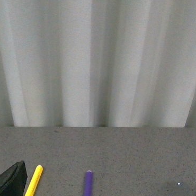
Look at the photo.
Prompt: Give the lateral move that would center the gripper on the purple pen at pixel x=29, y=192. In cm, please. No need to be exact.
Response: About 13 cm to the left.

Prompt: In the direction the gripper is pointing, how far off is the purple pen at pixel x=29, y=192, in cm? No need to be exact.
Response: About 21 cm along the axis.

